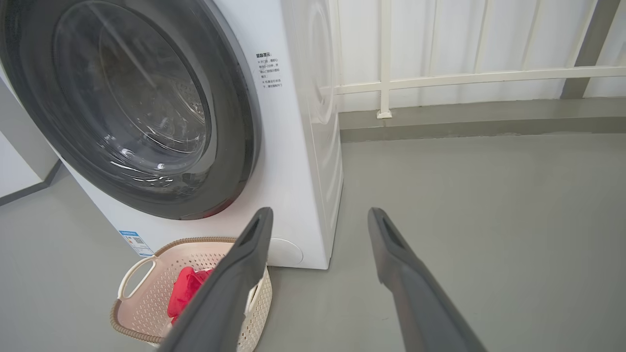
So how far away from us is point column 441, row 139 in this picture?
approximately 1130mm

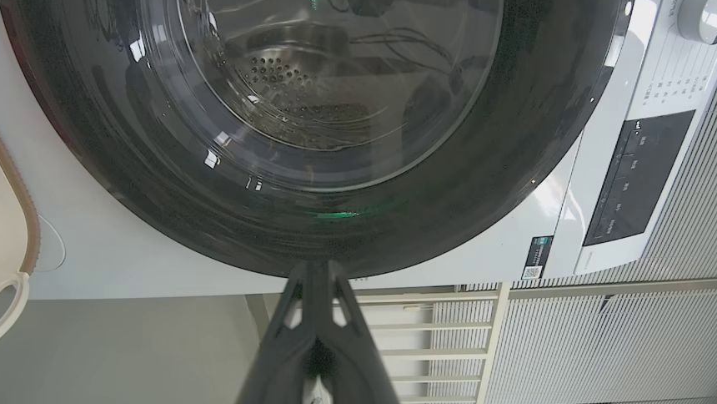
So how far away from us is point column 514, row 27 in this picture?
approximately 350mm

